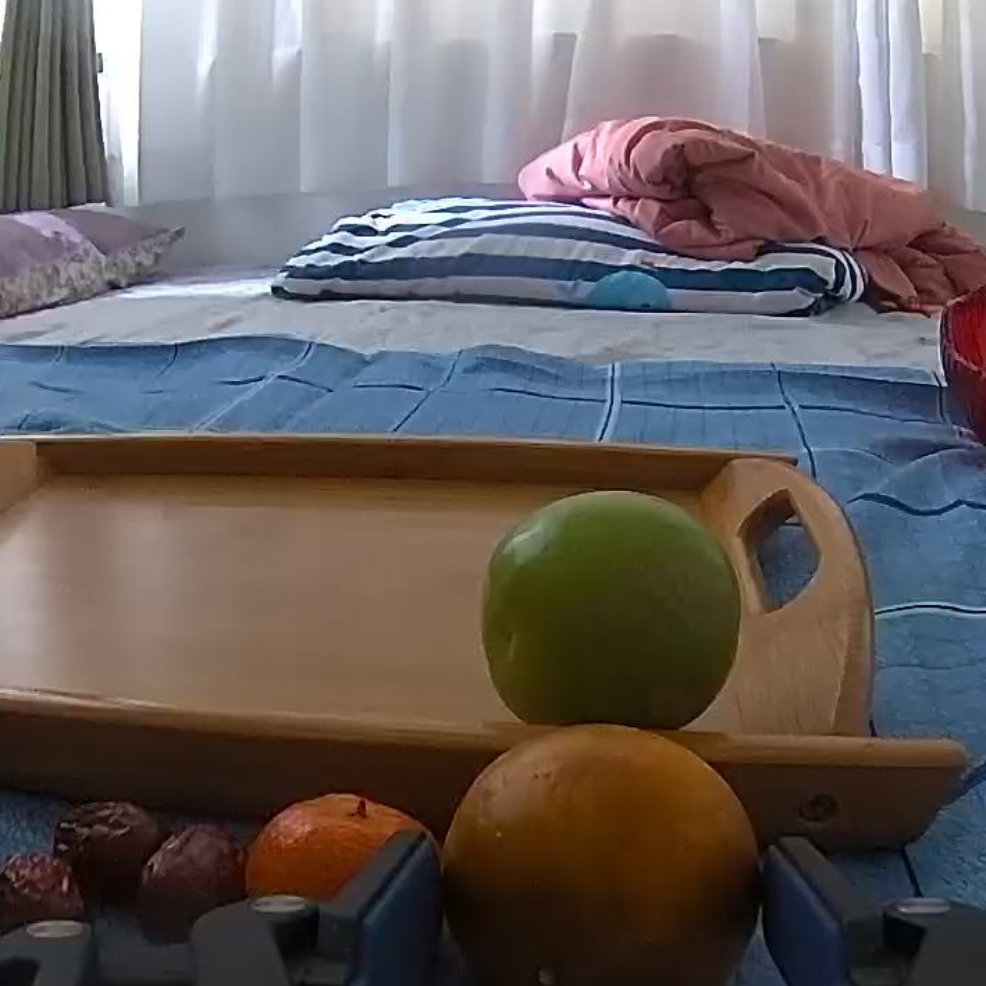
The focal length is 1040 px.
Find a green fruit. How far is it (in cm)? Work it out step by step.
Position in the image: (611, 601)
Edges: (482, 603), (741, 615)
Apparent span = sqrt((741 - 482)^2 + (615 - 603)^2) = 259 px
Actual span: about 5.8 cm
Distance = focal length * actual span / apparent span = 1040 * 5.8 / 259 = 23.3 cm
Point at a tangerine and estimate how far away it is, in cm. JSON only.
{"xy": [326, 839], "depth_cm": 17.5}
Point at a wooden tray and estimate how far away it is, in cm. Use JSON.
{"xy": [241, 626], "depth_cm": 30.5}
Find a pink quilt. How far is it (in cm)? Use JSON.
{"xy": [712, 192], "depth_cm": 117.7}
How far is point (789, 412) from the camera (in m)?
0.62
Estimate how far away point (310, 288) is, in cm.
124.8
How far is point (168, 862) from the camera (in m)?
0.18
